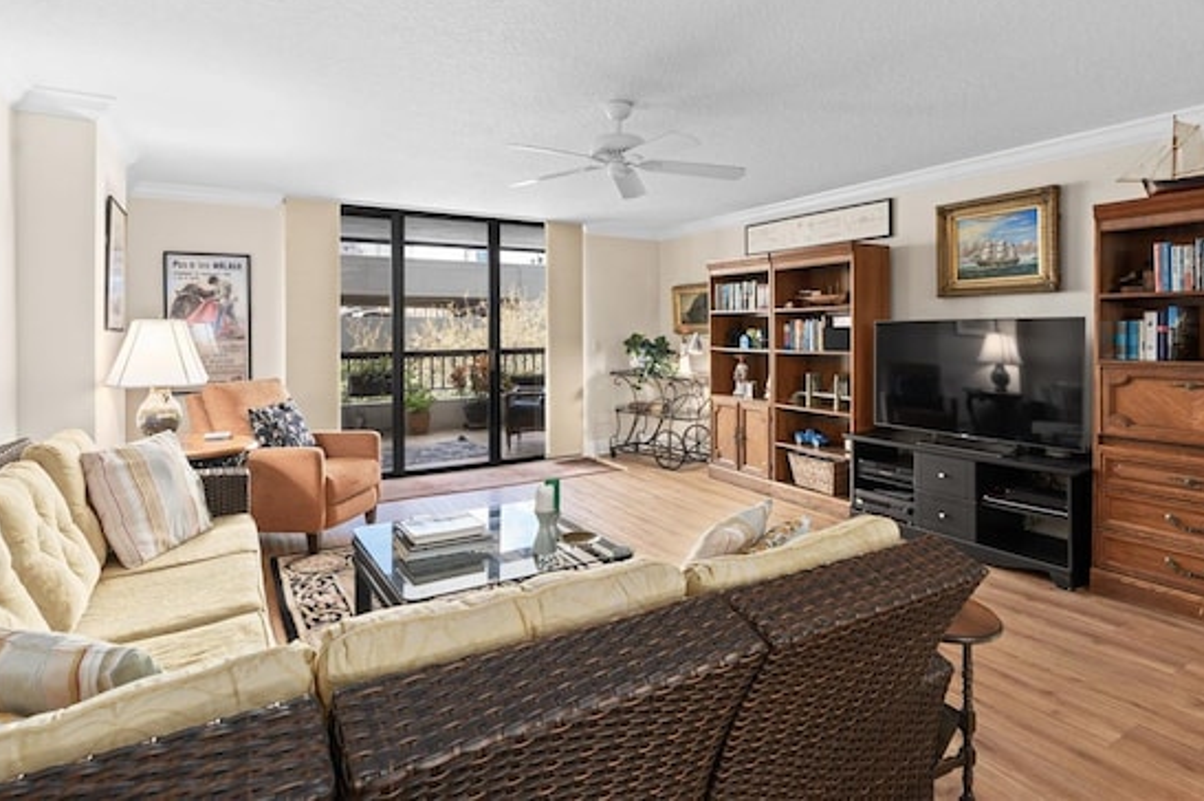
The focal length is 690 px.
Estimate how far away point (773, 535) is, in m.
1.80
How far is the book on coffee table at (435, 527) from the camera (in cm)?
284.6
